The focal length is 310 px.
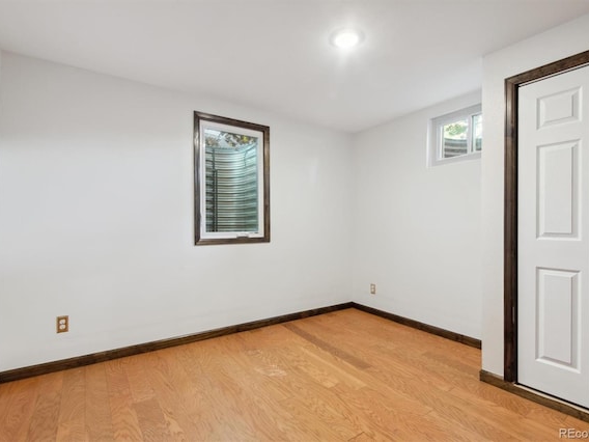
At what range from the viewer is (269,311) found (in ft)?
11.1

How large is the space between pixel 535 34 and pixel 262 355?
300cm

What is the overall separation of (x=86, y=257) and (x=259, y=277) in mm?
1588

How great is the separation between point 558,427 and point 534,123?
1772mm

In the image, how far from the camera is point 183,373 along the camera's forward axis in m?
2.30

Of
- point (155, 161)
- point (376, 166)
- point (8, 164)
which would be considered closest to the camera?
point (8, 164)

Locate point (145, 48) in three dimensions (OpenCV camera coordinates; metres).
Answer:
(-1.02, -1.19, 2.11)

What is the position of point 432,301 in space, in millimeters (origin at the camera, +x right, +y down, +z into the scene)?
(1433, 832, 3184)

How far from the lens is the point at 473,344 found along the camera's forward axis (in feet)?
9.24

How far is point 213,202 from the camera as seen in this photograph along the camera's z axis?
3092mm

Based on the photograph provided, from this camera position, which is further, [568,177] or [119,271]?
[119,271]

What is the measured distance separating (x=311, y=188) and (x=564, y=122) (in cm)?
240

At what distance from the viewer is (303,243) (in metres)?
3.69

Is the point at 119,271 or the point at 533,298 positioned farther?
the point at 119,271

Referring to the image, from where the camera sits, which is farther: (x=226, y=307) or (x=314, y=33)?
(x=226, y=307)

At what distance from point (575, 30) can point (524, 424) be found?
7.44 ft

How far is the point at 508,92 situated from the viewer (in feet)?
6.72

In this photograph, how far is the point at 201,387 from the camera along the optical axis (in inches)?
82.9

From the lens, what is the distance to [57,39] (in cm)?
202

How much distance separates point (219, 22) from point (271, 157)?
1.65 meters

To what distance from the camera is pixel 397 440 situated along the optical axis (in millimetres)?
1580

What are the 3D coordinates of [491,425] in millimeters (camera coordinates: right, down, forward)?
(1087, 1133, 1702)

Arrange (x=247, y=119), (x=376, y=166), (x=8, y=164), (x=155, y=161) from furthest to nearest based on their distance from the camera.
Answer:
(x=376, y=166) > (x=247, y=119) > (x=155, y=161) > (x=8, y=164)
